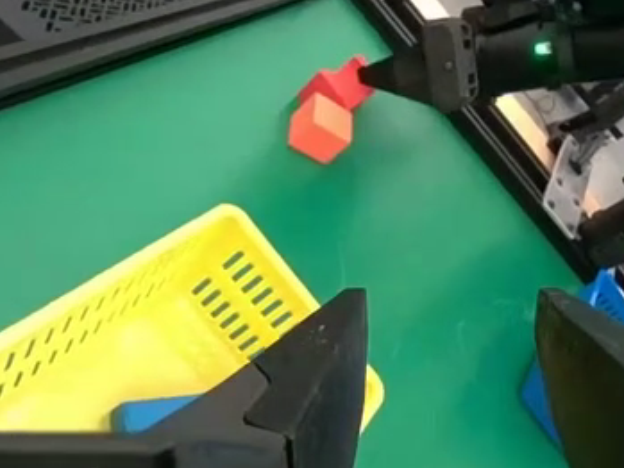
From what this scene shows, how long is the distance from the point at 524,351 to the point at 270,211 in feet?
0.764

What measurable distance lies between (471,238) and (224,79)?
0.229 metres

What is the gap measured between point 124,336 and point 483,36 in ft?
0.939

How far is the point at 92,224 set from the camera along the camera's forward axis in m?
0.284

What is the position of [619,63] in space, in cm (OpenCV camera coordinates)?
(19.7, -11.0, 34.4)

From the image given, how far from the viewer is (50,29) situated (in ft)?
2.147

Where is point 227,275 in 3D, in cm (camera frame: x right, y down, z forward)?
(-3.7, 1.9, 27.4)

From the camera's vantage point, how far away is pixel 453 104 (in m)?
0.345

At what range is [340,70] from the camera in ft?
1.411

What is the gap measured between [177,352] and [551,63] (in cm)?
28.6

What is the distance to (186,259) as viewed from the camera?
27.0 cm

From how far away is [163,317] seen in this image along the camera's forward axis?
0.278 meters

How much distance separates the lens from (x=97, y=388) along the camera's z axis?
0.814ft

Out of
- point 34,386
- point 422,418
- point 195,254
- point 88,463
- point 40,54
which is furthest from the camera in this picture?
point 422,418

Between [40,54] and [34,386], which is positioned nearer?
[34,386]

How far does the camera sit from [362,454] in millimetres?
308

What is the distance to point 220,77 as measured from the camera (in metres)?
0.381

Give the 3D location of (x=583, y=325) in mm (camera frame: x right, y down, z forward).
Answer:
(41, 14, 82)

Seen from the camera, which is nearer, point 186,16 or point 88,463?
point 88,463

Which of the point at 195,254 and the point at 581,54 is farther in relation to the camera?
the point at 581,54

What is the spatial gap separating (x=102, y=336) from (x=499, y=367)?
275mm

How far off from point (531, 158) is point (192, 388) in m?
0.443

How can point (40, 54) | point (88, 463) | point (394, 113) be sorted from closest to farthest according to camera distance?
point (88, 463) → point (40, 54) → point (394, 113)
